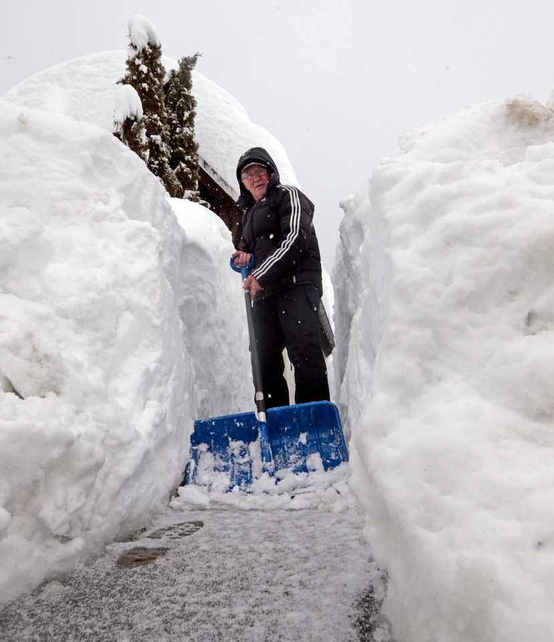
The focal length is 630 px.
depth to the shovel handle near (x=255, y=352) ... 290.5 cm
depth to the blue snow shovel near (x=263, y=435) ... 254.3 cm
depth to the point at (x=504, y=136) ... 220.8 cm
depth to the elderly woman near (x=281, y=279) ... 307.1 cm
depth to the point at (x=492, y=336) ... 182.9 cm
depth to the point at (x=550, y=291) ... 182.1 cm
